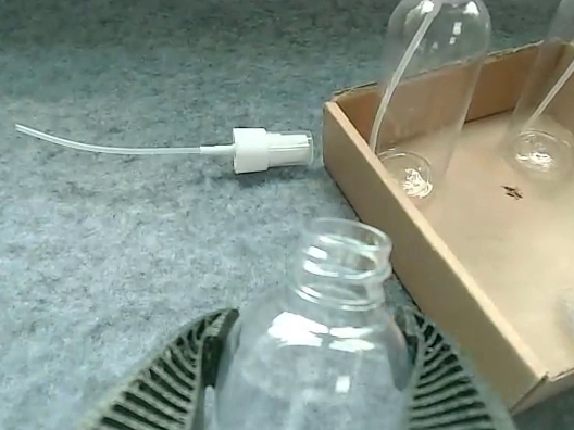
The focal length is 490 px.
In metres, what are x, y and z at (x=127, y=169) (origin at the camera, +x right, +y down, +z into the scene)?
(-0.086, -0.024, 0.266)

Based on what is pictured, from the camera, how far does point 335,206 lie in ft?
0.820

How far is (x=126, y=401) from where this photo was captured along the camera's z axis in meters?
0.085

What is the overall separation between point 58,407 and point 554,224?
0.236 metres

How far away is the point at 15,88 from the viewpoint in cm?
31.2

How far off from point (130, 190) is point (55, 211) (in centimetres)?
3.7

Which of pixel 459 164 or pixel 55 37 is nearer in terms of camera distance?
pixel 459 164

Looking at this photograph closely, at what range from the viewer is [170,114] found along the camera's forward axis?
29.7cm

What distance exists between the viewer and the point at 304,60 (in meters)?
0.336

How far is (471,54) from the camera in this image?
192 millimetres

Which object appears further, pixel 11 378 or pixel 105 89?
pixel 105 89

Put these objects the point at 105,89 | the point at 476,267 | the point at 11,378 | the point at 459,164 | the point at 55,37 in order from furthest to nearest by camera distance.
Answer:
1. the point at 55,37
2. the point at 105,89
3. the point at 459,164
4. the point at 476,267
5. the point at 11,378

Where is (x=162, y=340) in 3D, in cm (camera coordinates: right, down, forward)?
(-5.1, 5.2, 20.2)

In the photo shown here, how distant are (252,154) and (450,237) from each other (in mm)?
106

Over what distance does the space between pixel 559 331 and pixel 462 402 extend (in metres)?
0.146

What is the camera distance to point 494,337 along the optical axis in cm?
16.4

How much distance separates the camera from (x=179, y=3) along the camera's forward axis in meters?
0.383

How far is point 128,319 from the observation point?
0.682 ft

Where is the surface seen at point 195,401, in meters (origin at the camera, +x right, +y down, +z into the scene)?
(-0.016, 0.033, 0.088)

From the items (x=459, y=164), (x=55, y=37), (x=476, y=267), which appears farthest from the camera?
(x=55, y=37)

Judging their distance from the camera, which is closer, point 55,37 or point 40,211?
point 40,211

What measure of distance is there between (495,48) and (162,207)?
0.258 metres
